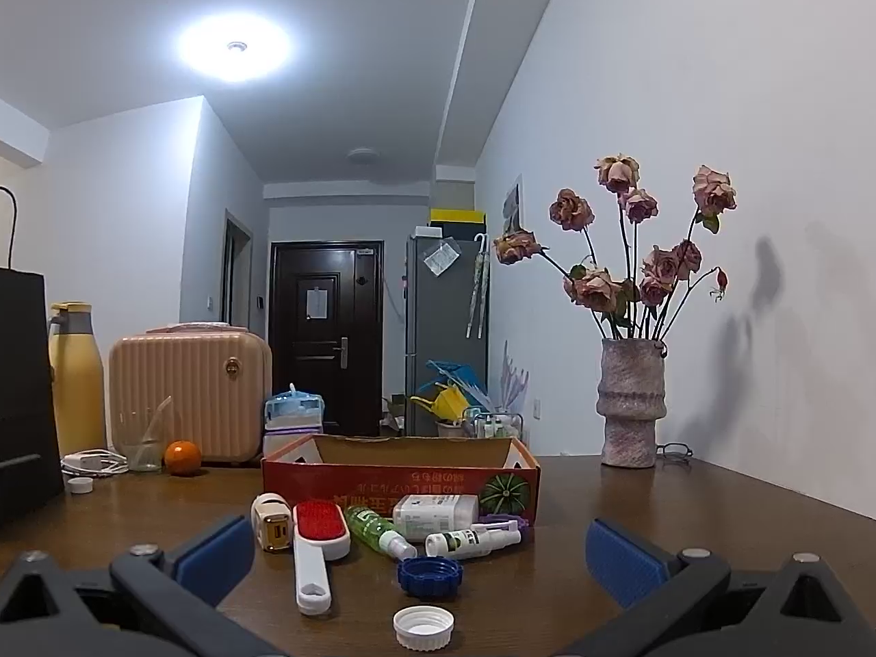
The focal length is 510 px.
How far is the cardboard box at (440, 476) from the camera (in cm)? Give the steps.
True size ≈ 32.2 cm
Edges: (262, 468), (539, 481)
Apparent size = √((539 − 262)² + (481 − 468)²) = 277 px
Depth = focal length × true size / apparent size = 510 × 32.2 / 277 = 59.3 cm
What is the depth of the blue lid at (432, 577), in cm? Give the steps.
True size ≈ 5.2 cm
Edges: (397, 577), (462, 577)
Apparent size = 462 − 397 = 65 px
Depth = focal length × true size / apparent size = 510 × 5.2 / 65 = 40.8 cm
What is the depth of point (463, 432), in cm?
276.5
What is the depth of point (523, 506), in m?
0.569
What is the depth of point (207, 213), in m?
3.154
